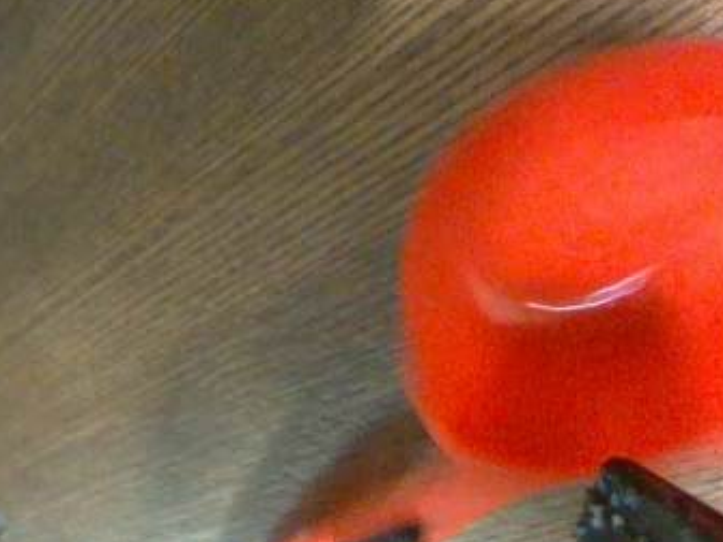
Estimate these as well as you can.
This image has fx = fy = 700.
* **the red scoop alignment move from the gripper's centerline (centimetres; count right and up as positive):** 6.2, 2.4
* **tool tip to the red scoop along axis (centimetres):** 2.4
